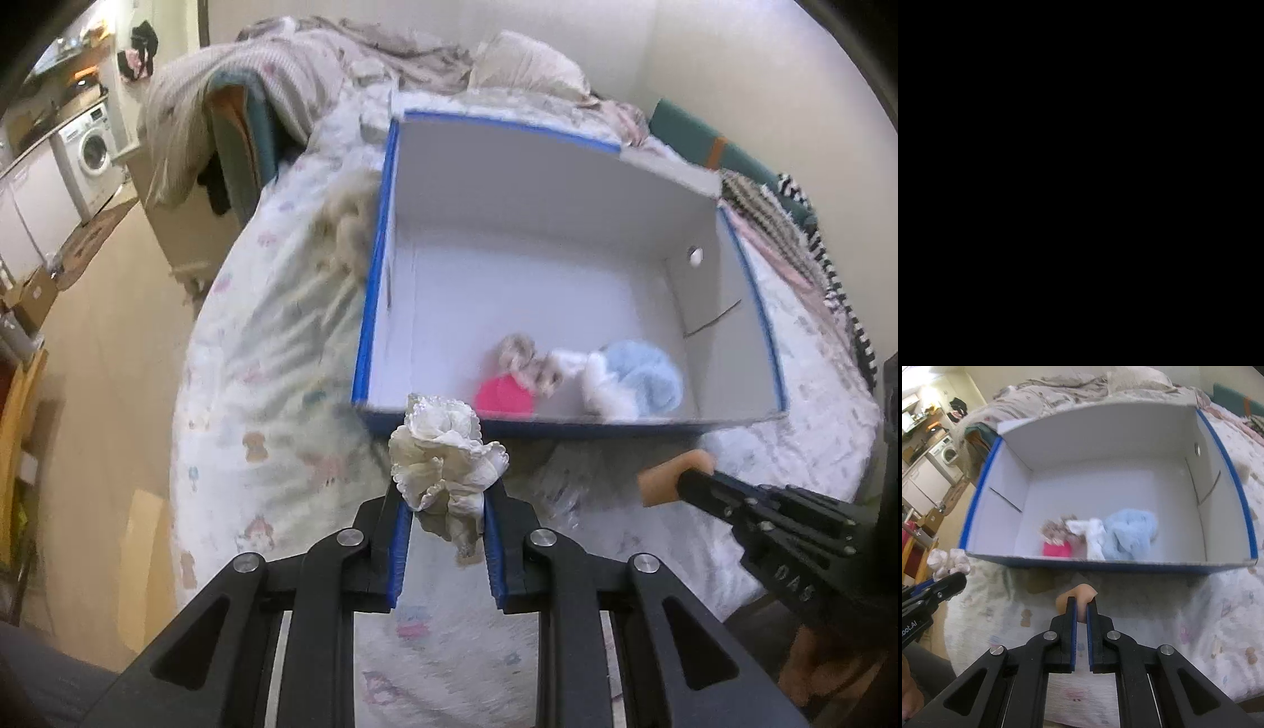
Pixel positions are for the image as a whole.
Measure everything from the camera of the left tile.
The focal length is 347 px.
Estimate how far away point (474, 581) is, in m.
0.205
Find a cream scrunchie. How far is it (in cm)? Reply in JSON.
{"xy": [443, 453], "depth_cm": 9.6}
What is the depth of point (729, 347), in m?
0.258
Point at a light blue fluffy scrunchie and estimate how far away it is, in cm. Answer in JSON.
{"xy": [647, 375], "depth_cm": 22.4}
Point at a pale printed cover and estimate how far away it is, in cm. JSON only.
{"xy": [270, 359], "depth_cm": 27.4}
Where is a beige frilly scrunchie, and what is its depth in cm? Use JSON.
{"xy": [527, 362], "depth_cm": 24.5}
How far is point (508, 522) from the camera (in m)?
0.086
